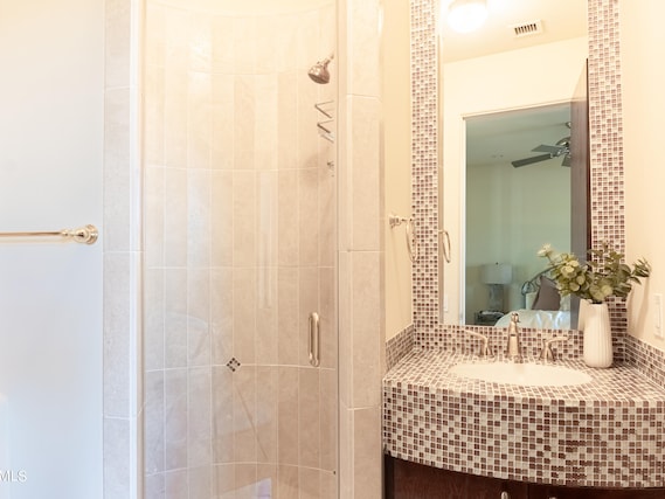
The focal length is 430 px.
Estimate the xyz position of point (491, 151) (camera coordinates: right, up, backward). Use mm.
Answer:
(688, 426, -1908)

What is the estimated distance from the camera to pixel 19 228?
143 cm

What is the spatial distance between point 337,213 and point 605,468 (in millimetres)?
1048

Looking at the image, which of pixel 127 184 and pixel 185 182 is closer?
pixel 127 184

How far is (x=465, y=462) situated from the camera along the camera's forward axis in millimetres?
1278

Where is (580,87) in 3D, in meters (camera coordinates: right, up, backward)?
(1.00, 0.66, -1.79)

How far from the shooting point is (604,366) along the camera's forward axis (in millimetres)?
1620

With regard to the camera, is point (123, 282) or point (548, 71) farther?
point (548, 71)

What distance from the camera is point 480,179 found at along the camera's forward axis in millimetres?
1912

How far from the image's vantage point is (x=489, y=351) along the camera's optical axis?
1.84 meters

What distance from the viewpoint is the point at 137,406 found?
1341 millimetres

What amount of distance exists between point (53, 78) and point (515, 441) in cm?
184

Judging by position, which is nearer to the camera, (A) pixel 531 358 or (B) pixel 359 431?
(B) pixel 359 431

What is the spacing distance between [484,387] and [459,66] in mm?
1383

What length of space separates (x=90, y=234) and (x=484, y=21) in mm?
1826

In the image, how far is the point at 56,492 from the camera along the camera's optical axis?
1374 mm

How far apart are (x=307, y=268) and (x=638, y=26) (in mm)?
1486

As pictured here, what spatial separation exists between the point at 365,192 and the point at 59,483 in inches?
53.7

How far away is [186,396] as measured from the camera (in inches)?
72.8

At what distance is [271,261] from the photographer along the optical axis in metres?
1.97

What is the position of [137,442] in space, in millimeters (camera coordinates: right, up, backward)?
(-615, -607, -1340)
